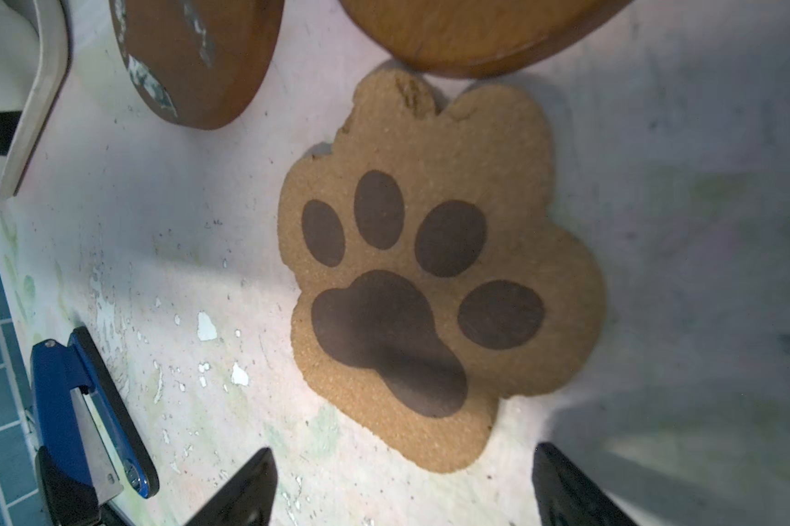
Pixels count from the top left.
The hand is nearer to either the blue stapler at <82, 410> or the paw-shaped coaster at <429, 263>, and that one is the paw-shaped coaster.
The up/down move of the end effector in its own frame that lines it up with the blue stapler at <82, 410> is 11.9 cm down.
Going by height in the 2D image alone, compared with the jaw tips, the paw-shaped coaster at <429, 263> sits higher.
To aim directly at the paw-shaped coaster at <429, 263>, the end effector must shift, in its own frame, up.
